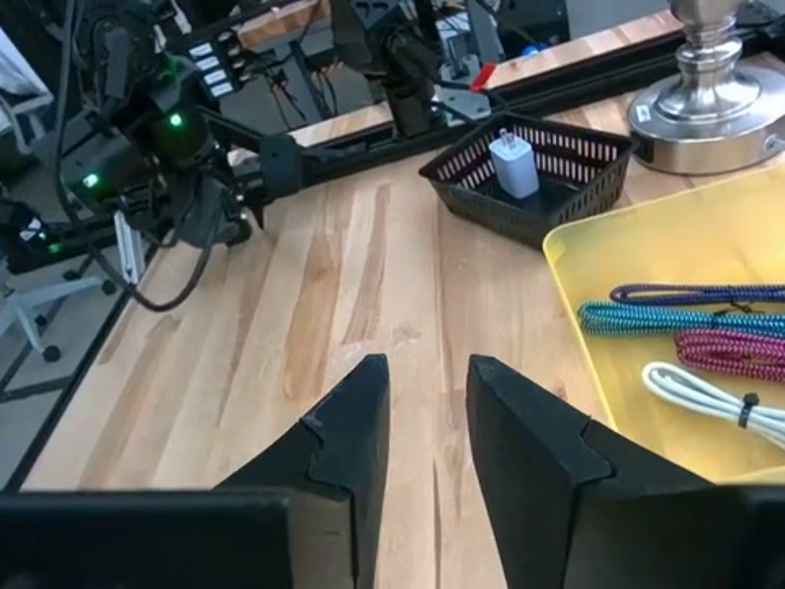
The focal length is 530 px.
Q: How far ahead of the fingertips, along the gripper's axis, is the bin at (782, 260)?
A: 24.3 cm in the pointing direction.
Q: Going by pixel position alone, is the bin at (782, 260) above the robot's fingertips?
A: Yes.
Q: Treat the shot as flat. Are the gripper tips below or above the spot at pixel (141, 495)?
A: The gripper tips appear above the spot at pixel (141, 495) in the shot.
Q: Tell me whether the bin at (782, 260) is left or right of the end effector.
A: Going by the photo, right.
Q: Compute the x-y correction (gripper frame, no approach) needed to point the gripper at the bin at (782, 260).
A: Go 25.8 cm to the right and 4.8 cm down.
